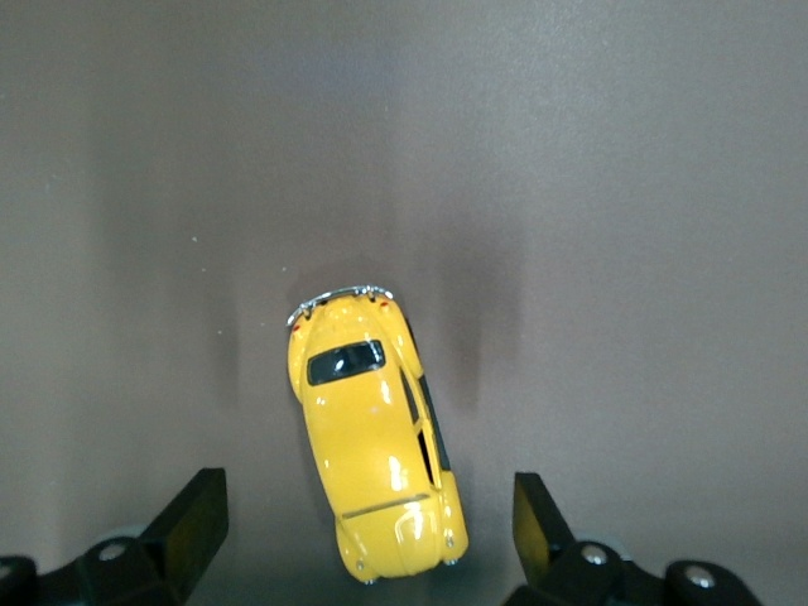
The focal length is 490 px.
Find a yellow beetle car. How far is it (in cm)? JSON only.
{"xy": [357, 379], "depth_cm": 16.2}
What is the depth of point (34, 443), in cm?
19.4
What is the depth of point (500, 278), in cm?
18.7
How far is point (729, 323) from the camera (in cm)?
18.7
